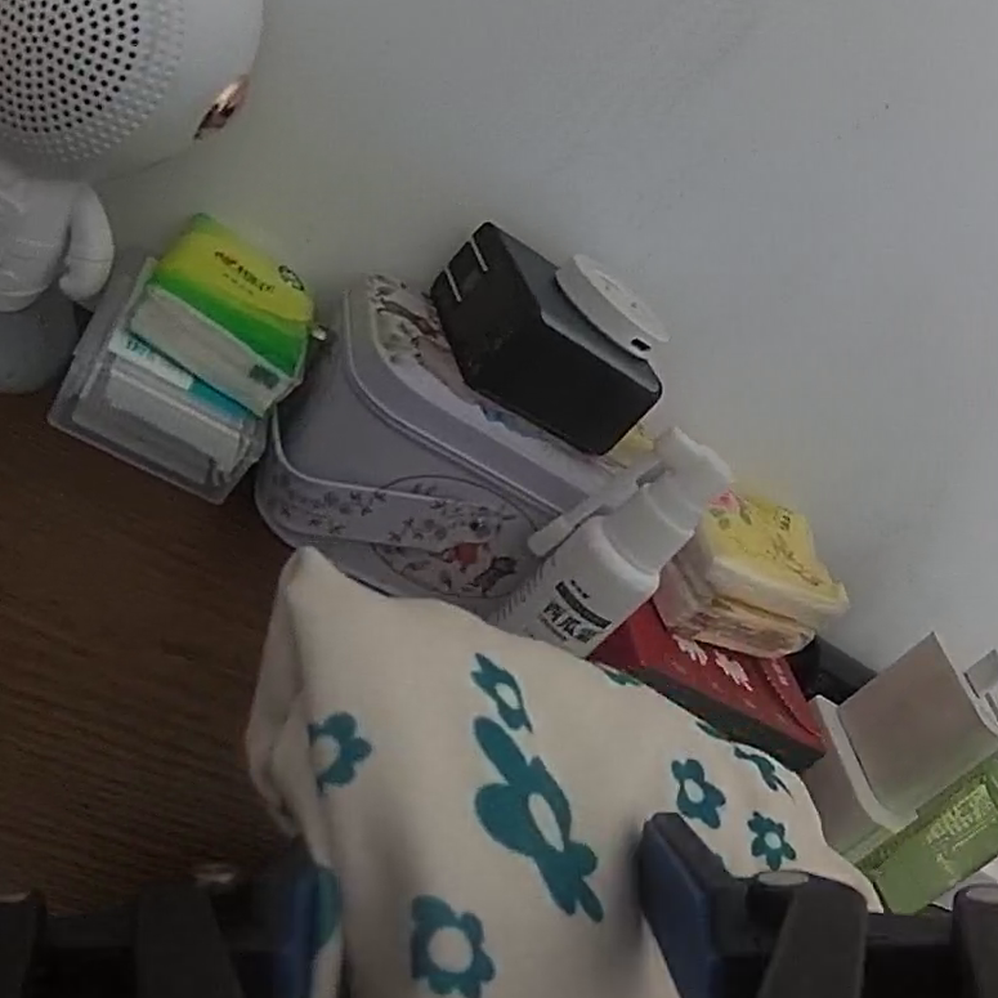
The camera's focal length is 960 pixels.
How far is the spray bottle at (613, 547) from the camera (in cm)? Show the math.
Real span ≈ 2.8 cm
Edges: (583, 519), (656, 588)
Span in pixels = √((656 - 583)² + (588 - 519)²) = 100 px
Distance from the camera = focal length · real span / span in pixels = 960 · 2.8 / 100 = 26.9 cm
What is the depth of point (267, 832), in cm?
19.7
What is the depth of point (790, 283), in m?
0.322
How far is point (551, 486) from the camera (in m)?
0.265
